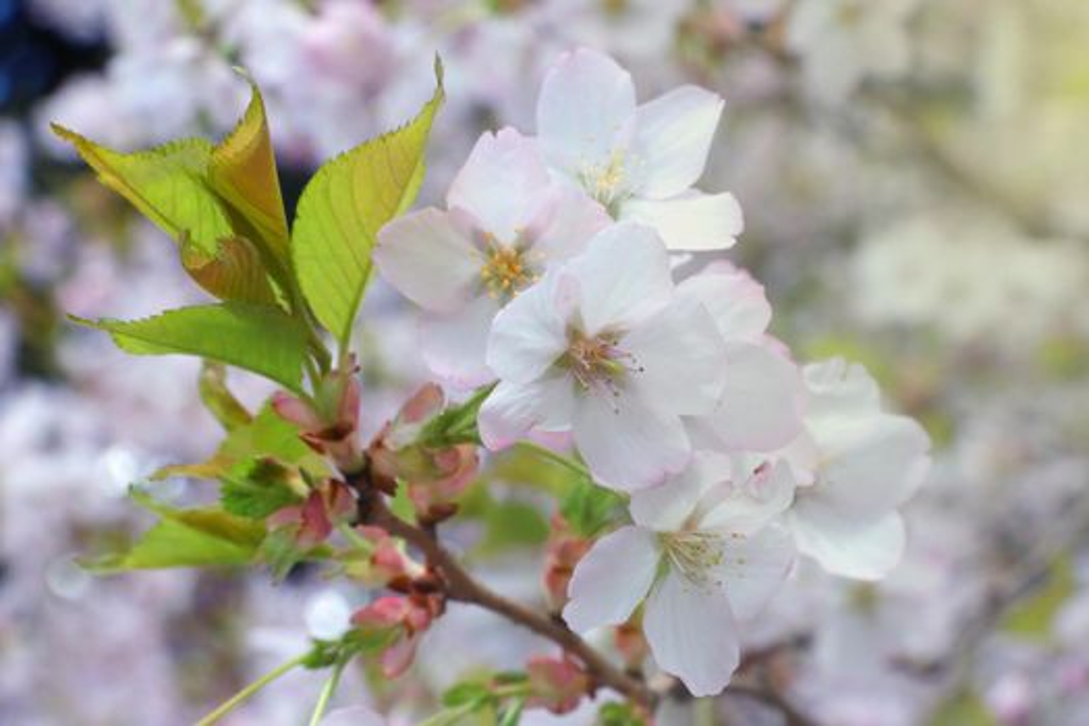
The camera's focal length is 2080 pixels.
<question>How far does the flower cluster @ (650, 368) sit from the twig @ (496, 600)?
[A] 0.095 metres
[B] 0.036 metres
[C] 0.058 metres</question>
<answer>[C] 0.058 metres</answer>
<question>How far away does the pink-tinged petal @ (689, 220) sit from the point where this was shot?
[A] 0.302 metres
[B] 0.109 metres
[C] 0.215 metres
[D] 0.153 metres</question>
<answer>[A] 0.302 metres</answer>
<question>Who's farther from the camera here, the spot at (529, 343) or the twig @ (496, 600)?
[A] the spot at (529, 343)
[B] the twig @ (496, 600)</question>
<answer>[B] the twig @ (496, 600)</answer>
